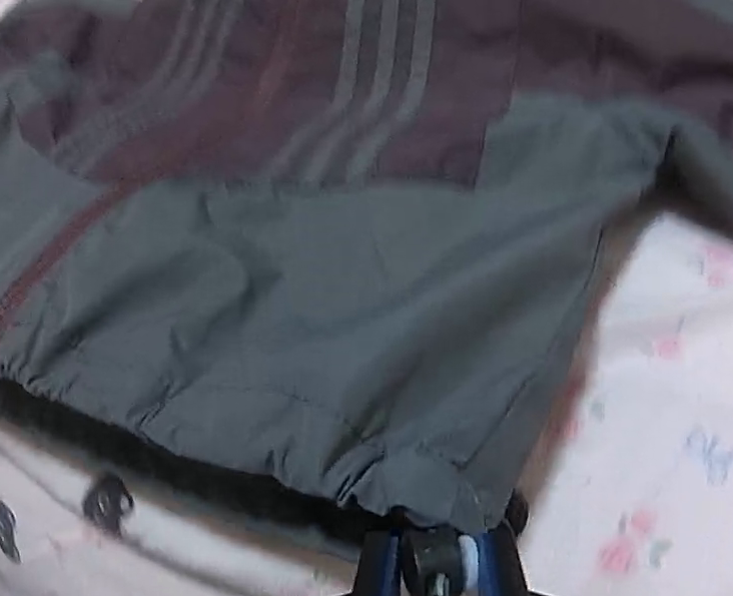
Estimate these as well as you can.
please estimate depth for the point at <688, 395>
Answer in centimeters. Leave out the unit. 18.4
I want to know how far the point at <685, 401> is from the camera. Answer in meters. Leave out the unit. 0.182
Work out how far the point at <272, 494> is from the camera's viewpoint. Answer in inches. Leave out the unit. 7.2
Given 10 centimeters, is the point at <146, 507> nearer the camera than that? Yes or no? no
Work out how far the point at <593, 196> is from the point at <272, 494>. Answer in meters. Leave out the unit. 0.157
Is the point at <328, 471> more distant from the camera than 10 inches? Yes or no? no
